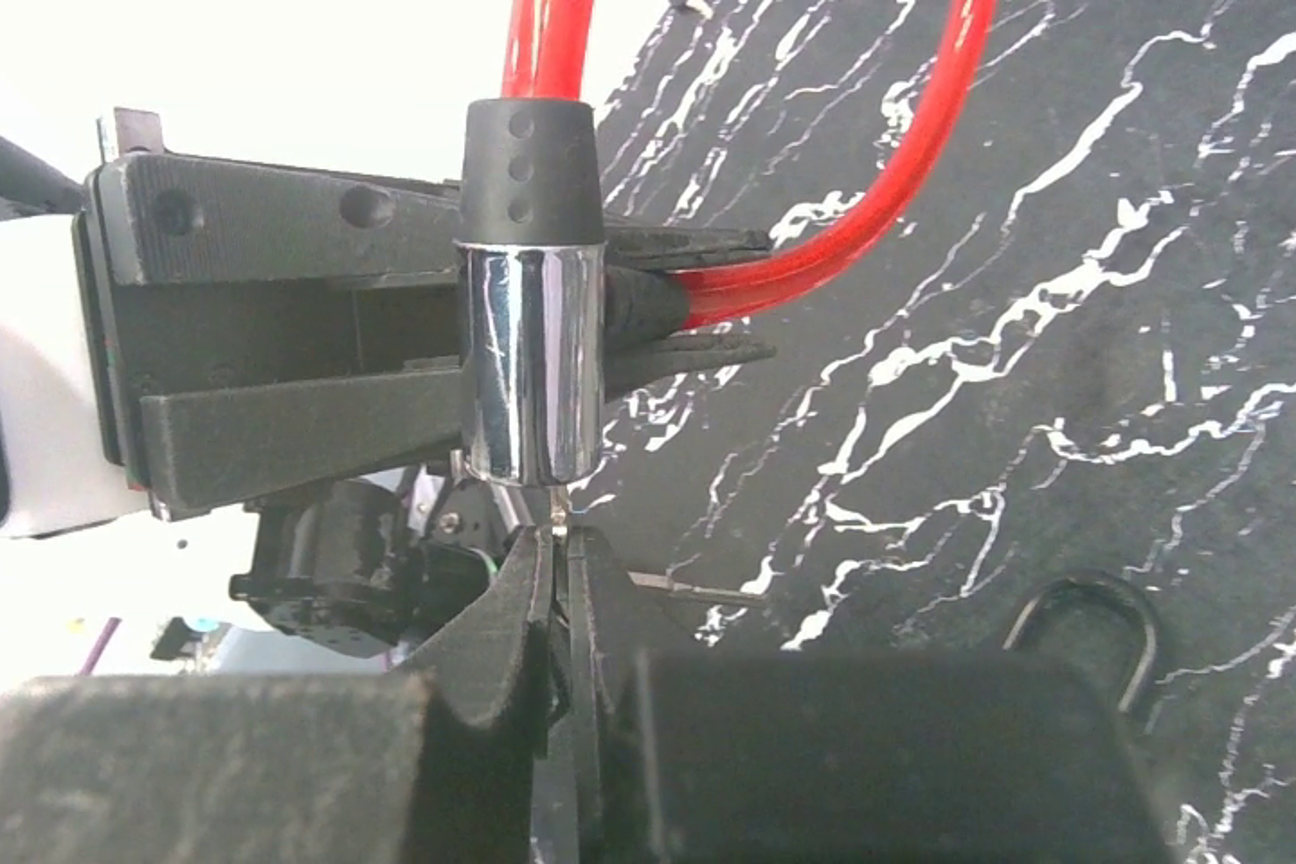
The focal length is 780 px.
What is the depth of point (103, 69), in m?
0.52
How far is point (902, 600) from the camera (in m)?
0.29
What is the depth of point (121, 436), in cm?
14.5
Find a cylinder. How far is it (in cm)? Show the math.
Pixel: (533, 292)
Endpoints: (531, 247), (531, 485)
Size in pixels = 485 - 247 = 238 px
True size: about 3.8 cm
Distance = focal length * true size / size in pixels = 780 * 3.8 / 238 = 12.5 cm
